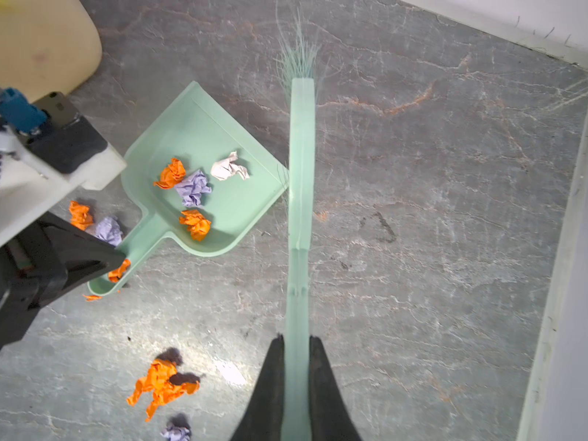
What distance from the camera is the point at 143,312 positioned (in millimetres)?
301

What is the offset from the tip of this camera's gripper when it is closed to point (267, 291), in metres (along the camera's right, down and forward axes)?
(-0.032, 0.034, 0.211)

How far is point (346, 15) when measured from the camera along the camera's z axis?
1.088ft

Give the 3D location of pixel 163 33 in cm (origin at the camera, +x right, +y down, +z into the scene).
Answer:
(-17.3, -23.2, 32.1)

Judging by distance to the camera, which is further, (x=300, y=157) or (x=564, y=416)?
(x=564, y=416)

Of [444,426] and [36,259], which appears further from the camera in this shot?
[444,426]

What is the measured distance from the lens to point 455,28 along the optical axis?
0.336 m

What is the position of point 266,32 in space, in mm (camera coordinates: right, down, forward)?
(-36, -237, 326)

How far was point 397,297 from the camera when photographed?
1.026 feet

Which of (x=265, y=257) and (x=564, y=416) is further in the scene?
(x=564, y=416)

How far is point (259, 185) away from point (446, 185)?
243 mm

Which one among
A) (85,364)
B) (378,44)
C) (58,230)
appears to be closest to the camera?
(58,230)

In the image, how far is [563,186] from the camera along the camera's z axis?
33.0cm

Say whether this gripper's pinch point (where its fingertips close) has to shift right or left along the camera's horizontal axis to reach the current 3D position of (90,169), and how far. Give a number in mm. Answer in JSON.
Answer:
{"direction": "left", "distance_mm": 128}

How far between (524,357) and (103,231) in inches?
20.86

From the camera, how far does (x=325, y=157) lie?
320 millimetres

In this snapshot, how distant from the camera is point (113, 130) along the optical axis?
0.312 m

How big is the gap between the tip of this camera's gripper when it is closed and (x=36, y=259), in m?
0.172

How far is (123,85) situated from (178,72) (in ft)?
0.237

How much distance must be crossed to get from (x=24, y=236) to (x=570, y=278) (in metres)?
0.558

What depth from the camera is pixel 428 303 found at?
1.030ft

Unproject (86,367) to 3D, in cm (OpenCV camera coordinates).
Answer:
(-24.3, 16.1, 29.6)

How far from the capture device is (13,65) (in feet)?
0.801

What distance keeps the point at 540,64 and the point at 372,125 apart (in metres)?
0.254

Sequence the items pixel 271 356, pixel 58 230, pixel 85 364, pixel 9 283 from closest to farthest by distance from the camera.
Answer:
pixel 271 356
pixel 9 283
pixel 58 230
pixel 85 364

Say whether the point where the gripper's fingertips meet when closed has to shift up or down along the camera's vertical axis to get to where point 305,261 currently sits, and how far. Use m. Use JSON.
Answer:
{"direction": "up", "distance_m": 0.032}

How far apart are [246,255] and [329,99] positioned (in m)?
0.219
